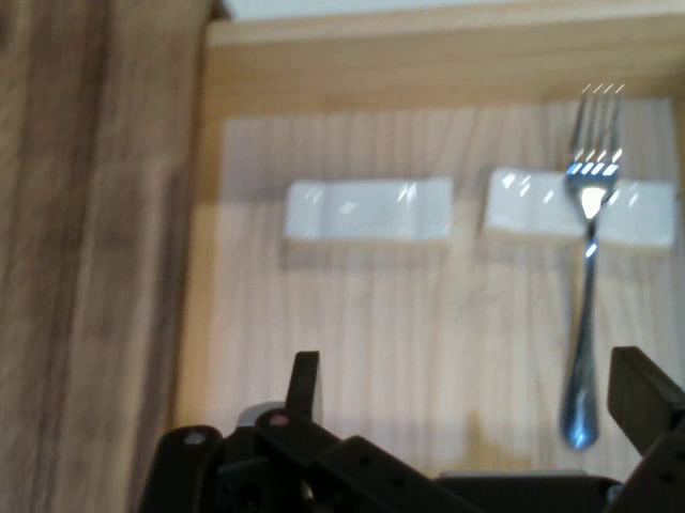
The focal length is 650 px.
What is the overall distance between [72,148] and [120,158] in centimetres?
2.9

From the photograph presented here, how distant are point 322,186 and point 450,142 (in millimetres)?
89

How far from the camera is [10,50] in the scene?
1.210 ft

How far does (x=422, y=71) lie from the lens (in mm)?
388

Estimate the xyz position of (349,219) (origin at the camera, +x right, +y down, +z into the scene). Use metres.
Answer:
(0.004, -0.023, 0.406)

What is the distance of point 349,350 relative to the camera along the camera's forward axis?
15.85 inches

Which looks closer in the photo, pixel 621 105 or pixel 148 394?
pixel 148 394

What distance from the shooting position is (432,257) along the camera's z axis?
0.41m

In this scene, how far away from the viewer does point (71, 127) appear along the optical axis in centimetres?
34.7

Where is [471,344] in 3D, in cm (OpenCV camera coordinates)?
(7.7, 5.4, 39.0)

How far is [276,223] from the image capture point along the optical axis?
1.417ft

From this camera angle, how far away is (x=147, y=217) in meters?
0.33

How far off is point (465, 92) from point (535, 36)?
0.07 meters

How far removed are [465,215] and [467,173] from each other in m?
0.03

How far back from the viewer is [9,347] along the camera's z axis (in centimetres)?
31.9

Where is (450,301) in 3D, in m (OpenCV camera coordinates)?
(0.066, 0.029, 0.399)

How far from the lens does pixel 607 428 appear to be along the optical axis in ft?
1.20

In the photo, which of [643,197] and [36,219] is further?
[643,197]

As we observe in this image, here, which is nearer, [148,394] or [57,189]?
[148,394]

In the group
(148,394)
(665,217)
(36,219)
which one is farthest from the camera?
(665,217)

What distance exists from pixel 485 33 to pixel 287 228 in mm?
163

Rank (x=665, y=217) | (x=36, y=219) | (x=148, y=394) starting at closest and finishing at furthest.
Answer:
(x=148, y=394), (x=36, y=219), (x=665, y=217)

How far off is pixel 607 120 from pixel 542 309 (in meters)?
0.12
